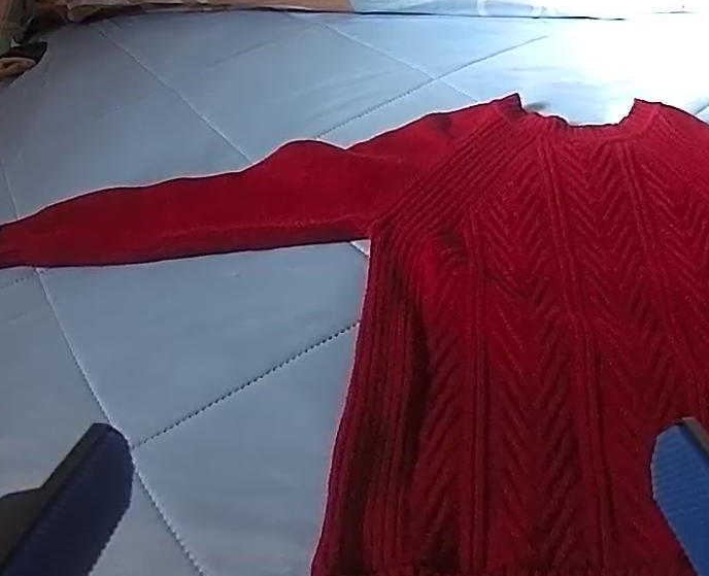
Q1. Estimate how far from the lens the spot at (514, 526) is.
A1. 34.1 cm.

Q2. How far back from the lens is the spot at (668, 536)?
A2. 31.5 cm.

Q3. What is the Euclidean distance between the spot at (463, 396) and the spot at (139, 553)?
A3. 23.4 cm.

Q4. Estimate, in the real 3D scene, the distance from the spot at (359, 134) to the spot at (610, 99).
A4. 29.0 cm.

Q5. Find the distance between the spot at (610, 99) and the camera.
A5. 65.4 cm.

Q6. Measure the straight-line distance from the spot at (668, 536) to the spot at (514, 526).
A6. 9.2 cm.

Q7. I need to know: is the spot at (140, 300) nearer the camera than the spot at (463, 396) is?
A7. No.

